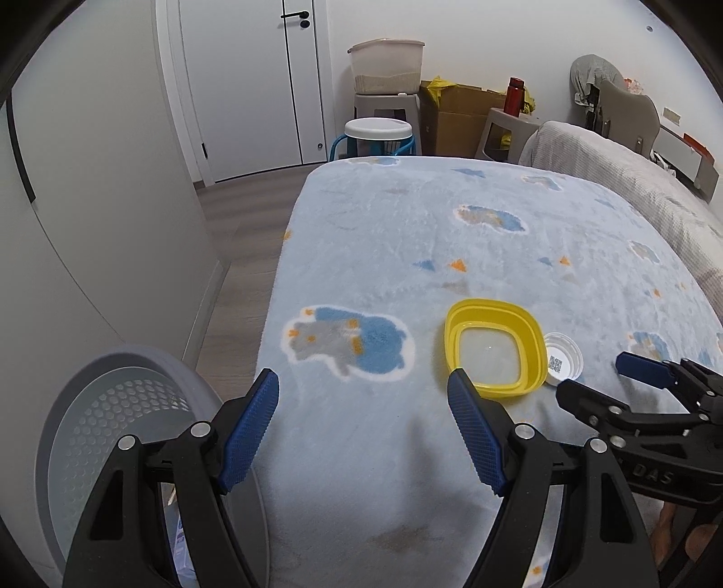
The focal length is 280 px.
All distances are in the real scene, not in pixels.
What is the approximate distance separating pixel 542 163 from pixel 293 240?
0.917 meters

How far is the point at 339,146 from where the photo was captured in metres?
1.286

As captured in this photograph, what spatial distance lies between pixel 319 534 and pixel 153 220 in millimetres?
731

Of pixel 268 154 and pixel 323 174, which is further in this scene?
pixel 268 154

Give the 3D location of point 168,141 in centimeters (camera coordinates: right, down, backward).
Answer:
(-54.0, -46.5, -52.7)

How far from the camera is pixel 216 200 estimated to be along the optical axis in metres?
1.384

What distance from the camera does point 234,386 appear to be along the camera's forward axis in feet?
2.156

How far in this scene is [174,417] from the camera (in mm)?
227

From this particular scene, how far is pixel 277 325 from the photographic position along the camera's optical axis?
0.198 metres

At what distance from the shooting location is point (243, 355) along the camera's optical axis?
718 mm

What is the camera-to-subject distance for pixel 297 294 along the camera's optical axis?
8.62 inches

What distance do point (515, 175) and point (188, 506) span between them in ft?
1.753

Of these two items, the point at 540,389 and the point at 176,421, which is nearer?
the point at 540,389

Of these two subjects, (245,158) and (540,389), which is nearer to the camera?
(540,389)

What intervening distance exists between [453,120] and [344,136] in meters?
0.578

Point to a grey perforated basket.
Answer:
(113, 407)

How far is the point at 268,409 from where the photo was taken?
10.3cm

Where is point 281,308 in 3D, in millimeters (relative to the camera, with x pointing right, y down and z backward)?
(-63, 0, -209)
